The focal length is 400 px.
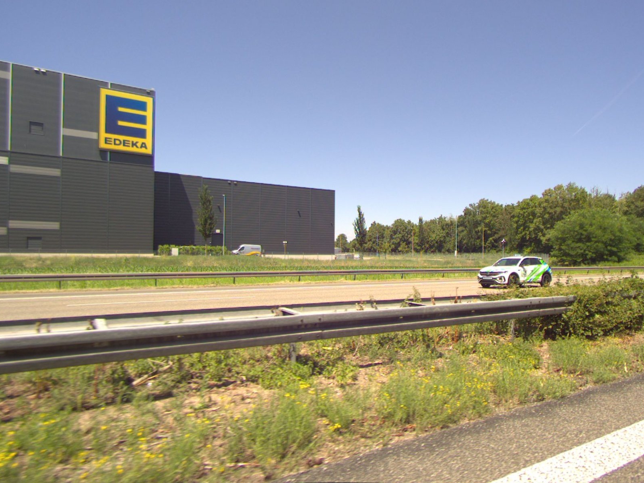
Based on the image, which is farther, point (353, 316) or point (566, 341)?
point (566, 341)

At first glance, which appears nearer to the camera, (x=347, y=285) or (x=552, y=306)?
(x=552, y=306)

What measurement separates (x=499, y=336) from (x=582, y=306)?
1.92 m

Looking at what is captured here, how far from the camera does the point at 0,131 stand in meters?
61.8

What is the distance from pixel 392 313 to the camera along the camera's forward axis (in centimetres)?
490

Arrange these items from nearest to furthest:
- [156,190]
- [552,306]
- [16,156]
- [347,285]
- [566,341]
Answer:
[566,341]
[552,306]
[347,285]
[16,156]
[156,190]

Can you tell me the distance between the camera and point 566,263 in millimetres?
20751

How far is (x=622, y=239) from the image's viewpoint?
67.6 metres

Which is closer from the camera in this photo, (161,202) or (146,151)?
(146,151)

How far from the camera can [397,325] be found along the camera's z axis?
5004 mm

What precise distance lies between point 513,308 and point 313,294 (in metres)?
9.38

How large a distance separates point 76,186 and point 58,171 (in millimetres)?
3223

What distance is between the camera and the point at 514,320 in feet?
21.5

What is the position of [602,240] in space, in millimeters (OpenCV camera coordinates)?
(48306, -135, 65732)

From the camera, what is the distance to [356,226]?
232 ft

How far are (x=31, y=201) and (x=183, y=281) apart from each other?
185 feet

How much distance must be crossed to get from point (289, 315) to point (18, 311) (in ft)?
30.8

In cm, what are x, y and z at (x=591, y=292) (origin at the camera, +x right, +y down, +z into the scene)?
(478, 88, 678)

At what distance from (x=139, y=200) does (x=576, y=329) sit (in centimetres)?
7342

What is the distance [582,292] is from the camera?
22.1 feet

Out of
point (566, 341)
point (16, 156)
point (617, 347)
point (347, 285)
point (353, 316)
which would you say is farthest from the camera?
point (16, 156)

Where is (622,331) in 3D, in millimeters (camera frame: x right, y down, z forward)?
(5775, 1668, 7306)

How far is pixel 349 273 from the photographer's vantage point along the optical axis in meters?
31.4
